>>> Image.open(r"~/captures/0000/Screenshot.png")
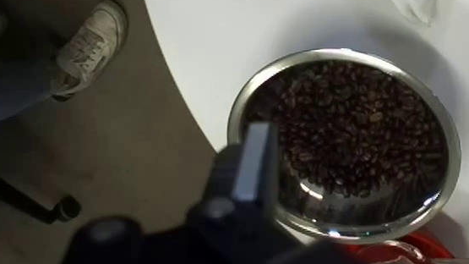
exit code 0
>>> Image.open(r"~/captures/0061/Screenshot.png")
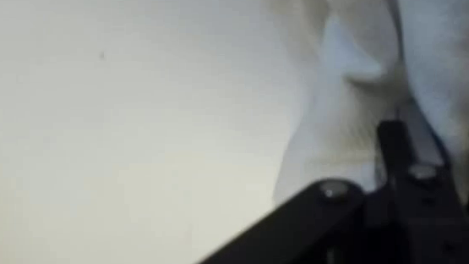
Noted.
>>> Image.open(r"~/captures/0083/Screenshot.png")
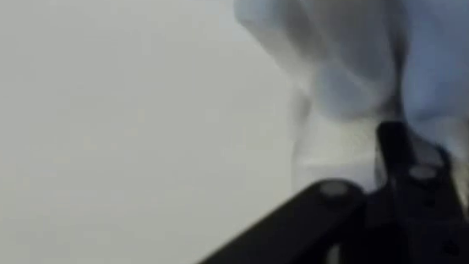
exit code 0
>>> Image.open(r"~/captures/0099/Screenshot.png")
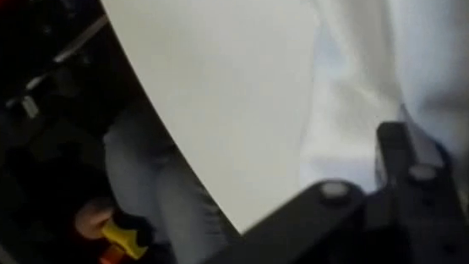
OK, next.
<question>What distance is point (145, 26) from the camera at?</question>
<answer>12.1 inches</answer>
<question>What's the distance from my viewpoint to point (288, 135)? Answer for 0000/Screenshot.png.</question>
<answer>23.1 inches</answer>
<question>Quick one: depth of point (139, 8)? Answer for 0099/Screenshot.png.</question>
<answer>11.7 inches</answer>
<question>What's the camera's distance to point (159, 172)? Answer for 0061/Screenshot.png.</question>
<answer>8.9 inches</answer>
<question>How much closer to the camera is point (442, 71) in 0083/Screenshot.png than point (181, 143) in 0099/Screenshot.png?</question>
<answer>9.5 inches</answer>
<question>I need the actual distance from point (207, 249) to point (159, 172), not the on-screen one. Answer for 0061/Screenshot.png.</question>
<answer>1.4 inches</answer>
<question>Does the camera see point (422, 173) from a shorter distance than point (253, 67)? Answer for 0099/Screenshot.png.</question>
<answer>yes</answer>
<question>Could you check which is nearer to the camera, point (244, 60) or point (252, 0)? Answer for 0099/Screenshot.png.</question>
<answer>point (252, 0)</answer>
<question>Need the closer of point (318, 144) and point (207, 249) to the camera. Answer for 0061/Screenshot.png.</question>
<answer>point (318, 144)</answer>
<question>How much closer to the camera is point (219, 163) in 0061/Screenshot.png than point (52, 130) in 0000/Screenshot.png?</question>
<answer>64.8 inches</answer>
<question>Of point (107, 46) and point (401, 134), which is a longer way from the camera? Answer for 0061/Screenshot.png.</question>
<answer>point (107, 46)</answer>
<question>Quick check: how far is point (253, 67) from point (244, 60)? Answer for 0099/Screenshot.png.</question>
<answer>0.2 inches</answer>
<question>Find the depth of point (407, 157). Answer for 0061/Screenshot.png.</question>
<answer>5.5 inches</answer>
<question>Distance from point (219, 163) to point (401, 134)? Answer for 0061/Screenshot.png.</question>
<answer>3.2 inches</answer>
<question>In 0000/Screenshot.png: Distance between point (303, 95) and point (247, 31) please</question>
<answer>3.4 inches</answer>
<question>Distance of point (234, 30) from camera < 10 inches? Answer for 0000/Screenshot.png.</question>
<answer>no</answer>
